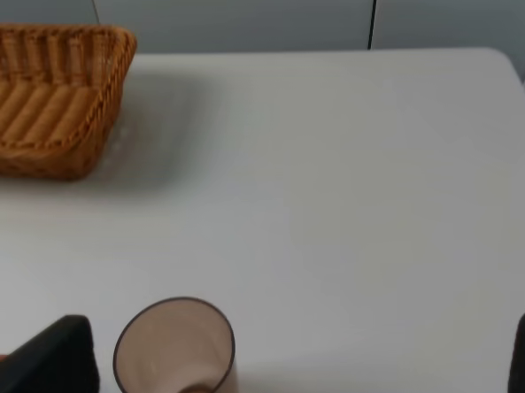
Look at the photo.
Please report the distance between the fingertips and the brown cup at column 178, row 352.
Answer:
Looks like 25.8 centimetres.
